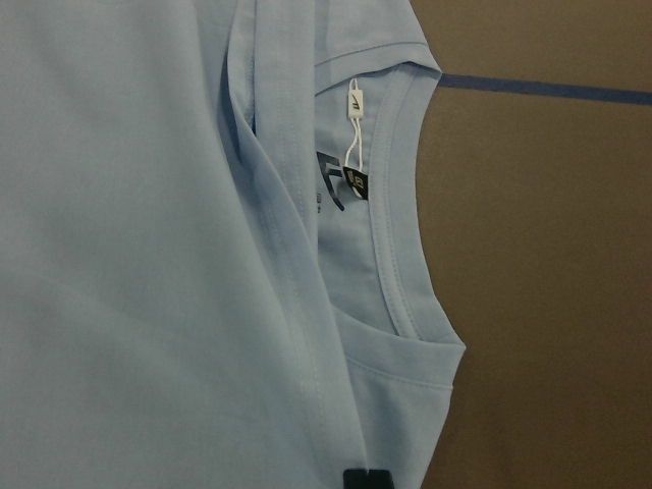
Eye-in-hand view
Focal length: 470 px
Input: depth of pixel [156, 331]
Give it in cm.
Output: 20.1cm
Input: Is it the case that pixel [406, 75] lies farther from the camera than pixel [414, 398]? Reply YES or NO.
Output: YES
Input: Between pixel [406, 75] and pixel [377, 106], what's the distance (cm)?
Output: 3.0cm
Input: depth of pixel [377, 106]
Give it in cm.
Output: 26.3cm
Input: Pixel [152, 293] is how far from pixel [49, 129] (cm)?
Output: 10.5cm
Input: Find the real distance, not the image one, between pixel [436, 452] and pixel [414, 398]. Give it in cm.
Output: 2.3cm
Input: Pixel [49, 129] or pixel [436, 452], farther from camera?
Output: Pixel [49, 129]
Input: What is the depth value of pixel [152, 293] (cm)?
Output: 20.7cm
